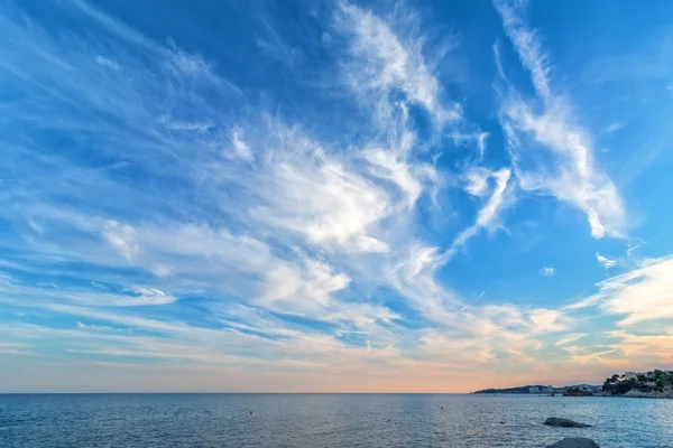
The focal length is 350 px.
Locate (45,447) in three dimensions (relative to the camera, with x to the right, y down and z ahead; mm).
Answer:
(-56787, 43657, 68875)

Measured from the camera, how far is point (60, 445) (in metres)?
70.9

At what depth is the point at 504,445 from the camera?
7150cm

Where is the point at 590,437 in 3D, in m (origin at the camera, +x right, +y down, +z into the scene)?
(56.72, 47.70, 78.81)

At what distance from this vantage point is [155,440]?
7700 centimetres

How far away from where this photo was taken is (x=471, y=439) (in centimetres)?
7931

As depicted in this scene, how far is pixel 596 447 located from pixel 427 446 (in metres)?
28.4

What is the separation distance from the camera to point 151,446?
2753 inches

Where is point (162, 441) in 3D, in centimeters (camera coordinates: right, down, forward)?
(-3739, 4677, 7569)

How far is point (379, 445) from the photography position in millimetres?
71062

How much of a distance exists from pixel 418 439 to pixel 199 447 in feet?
153

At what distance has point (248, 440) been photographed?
76.6 m

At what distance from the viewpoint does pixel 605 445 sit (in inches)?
2731

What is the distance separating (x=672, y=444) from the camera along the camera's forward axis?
70.1 meters
